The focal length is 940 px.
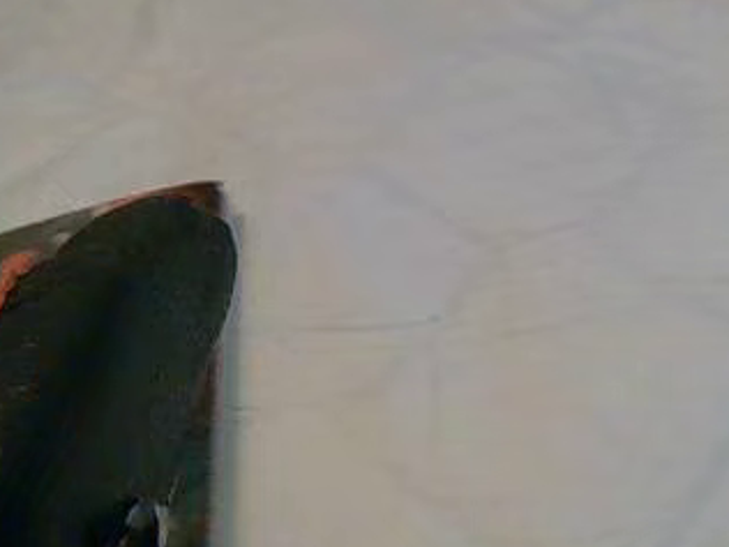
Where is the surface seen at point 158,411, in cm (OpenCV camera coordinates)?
(-1.7, 1.2, 8.4)

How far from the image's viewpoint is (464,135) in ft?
1.396

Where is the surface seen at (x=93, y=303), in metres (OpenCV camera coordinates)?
(-0.021, 0.002, 0.078)

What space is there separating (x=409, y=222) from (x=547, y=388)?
0.331ft

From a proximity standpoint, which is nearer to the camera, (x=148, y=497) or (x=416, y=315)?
(x=148, y=497)

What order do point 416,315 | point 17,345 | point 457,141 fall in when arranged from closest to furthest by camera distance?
point 17,345 < point 416,315 < point 457,141

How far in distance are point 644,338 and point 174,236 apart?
26.7 centimetres

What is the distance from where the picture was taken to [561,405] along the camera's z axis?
0.324m

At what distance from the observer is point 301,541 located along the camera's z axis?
0.316 m

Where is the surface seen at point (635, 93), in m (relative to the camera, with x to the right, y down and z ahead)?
(0.124, -0.081, 0.416)

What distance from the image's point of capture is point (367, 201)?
41.0 centimetres

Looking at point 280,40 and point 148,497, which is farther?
point 280,40

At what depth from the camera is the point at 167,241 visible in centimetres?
9.3

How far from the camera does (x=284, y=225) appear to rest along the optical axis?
16.18 inches

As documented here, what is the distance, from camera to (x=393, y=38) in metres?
0.491

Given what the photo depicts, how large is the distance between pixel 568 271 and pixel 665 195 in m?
0.055

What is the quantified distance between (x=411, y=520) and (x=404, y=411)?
0.039 m

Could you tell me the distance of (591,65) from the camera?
1.436 ft

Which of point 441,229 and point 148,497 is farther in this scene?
point 441,229

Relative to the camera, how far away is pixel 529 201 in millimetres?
388

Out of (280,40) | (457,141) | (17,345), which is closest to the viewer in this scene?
(17,345)

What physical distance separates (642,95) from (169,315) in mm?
366

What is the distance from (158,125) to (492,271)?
0.207m
